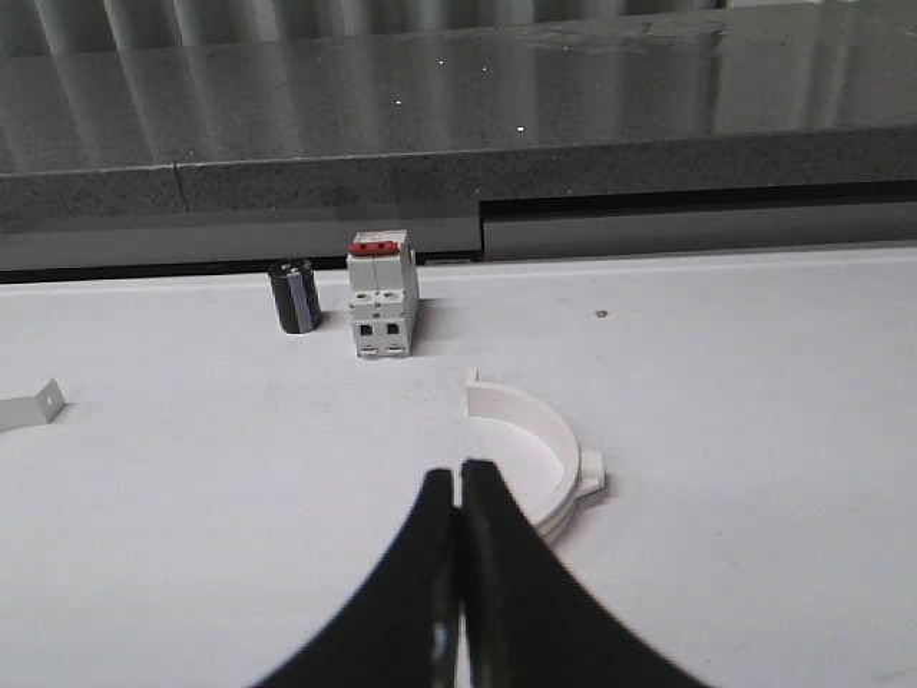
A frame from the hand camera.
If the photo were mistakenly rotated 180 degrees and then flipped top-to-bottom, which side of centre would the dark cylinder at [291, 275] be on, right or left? right
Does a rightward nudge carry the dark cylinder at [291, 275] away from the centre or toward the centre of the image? toward the centre
